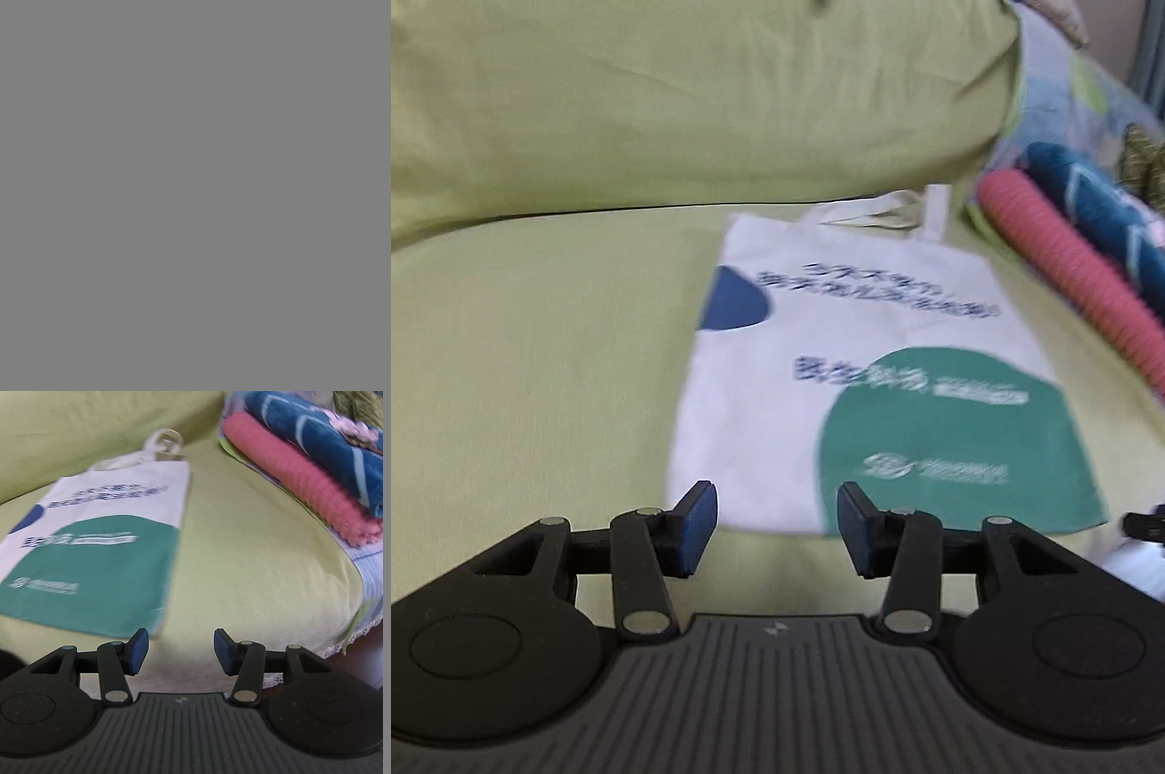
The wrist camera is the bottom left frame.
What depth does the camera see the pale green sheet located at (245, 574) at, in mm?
247 millimetres
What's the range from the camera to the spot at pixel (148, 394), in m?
0.411 metres
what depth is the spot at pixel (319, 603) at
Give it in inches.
9.1 inches
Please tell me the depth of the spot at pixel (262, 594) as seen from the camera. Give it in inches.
9.1 inches
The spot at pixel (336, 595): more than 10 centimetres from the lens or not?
yes
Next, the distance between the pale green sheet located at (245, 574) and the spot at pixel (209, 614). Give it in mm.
67 millimetres
